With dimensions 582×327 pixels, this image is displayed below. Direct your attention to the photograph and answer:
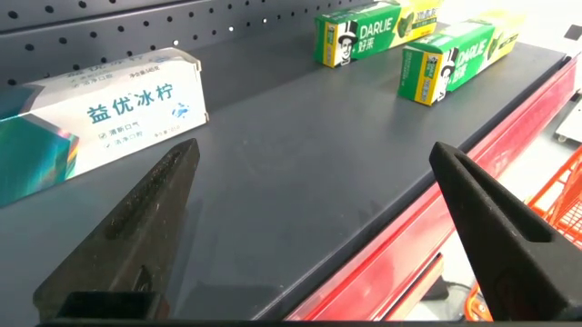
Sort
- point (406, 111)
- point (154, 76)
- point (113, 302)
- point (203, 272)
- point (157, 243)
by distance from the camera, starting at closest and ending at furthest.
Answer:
point (113, 302) < point (157, 243) < point (203, 272) < point (154, 76) < point (406, 111)

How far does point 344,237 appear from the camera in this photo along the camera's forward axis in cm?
18.5

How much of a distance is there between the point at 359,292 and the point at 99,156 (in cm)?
19.9

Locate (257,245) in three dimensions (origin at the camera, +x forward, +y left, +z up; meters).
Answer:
(0.178, 0.019, -0.047)

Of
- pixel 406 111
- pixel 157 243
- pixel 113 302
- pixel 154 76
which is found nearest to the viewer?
pixel 113 302

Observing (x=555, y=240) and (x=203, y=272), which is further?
(x=203, y=272)

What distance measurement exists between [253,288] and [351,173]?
0.106 metres

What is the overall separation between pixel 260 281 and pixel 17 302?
12.3cm

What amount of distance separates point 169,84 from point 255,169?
3.42 inches

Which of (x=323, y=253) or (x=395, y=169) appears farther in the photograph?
(x=395, y=169)

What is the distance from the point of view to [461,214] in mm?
101

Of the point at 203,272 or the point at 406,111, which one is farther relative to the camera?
the point at 406,111

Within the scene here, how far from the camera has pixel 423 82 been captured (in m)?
0.271

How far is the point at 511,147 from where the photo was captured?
0.917 ft

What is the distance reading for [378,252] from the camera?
18.6 cm

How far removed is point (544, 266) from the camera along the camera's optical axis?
0.069 meters

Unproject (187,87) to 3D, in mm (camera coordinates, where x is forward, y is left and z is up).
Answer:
(225, 77, 60)

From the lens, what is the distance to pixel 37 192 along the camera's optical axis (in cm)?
19.8

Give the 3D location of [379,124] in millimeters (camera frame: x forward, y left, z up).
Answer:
(259, -77, 37)

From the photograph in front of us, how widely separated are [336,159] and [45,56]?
0.917 ft

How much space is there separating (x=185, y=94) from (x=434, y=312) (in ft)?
3.513

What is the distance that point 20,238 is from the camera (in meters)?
0.175

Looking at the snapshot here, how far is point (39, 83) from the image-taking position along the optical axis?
192 mm
